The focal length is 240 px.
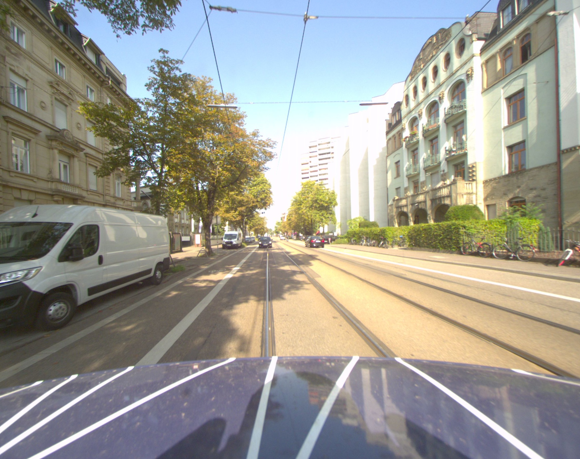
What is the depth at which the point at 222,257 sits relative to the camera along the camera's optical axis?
63.8 ft

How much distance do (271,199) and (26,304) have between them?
41496 millimetres

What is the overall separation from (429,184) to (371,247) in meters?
8.84

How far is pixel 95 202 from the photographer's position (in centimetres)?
1963

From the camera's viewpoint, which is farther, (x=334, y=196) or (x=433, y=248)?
(x=334, y=196)

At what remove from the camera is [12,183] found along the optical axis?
43.0 ft

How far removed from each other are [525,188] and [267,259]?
58.0ft

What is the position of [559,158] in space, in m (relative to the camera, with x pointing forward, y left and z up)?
(15.02, -15.51, 4.09)

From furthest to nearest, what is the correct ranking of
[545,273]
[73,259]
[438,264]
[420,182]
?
[420,182] > [438,264] > [545,273] > [73,259]

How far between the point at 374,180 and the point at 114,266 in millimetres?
40935

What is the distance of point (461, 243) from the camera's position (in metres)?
14.3

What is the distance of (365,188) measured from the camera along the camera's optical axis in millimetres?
48596

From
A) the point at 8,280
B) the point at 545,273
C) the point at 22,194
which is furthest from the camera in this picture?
the point at 22,194

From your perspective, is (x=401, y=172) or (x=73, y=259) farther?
(x=401, y=172)

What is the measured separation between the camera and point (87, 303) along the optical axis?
4.83 m

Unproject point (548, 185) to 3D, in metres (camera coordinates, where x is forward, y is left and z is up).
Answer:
(15.60, -15.54, 2.62)

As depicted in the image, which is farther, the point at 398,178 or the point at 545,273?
the point at 398,178

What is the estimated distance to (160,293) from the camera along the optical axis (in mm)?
7469

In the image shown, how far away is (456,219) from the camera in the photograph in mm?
16185

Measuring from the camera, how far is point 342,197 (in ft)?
207

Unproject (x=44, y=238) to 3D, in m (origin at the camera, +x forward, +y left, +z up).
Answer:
(5.26, 5.76, -0.22)

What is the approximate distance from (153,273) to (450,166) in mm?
25293

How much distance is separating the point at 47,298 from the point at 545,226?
23177 mm
